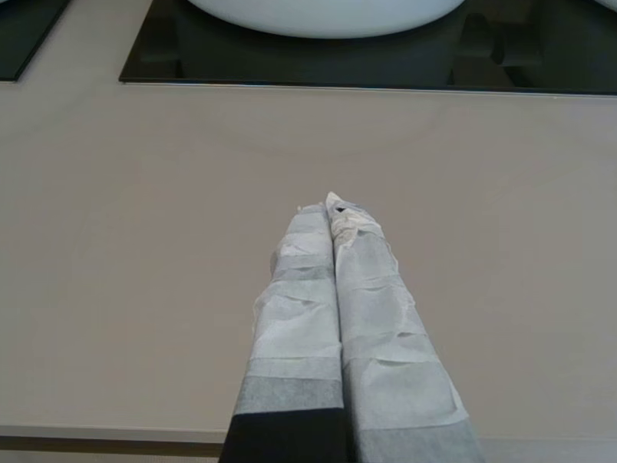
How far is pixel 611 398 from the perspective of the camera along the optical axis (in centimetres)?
22.0

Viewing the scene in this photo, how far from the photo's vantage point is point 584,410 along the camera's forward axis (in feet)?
0.709

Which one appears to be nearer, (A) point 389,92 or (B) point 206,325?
(B) point 206,325

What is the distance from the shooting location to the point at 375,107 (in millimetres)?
349

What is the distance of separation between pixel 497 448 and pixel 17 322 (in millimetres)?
230

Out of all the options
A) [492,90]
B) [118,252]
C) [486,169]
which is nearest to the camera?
[118,252]

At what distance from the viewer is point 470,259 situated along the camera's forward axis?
0.875 ft

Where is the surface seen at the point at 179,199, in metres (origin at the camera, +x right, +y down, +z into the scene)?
(-0.077, -0.019, 0.291)

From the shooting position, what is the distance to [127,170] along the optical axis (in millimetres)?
305

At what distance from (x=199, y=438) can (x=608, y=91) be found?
35.7cm

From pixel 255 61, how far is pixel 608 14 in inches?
11.93

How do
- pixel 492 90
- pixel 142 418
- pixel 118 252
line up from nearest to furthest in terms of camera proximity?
pixel 142 418, pixel 118 252, pixel 492 90

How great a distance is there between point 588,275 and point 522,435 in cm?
10.0

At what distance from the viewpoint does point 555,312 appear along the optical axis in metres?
0.247

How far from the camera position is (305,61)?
0.382 metres

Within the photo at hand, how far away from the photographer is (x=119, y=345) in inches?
9.07

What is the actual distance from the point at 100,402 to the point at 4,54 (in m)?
0.313

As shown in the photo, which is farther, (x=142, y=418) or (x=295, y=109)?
(x=295, y=109)

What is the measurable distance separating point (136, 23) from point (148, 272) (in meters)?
0.260

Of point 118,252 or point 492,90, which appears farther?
point 492,90

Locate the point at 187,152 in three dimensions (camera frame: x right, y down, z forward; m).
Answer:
(-0.078, -0.051, 0.316)

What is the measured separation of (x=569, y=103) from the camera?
35.3cm

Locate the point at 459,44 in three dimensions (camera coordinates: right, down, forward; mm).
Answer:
(119, -148, 397)
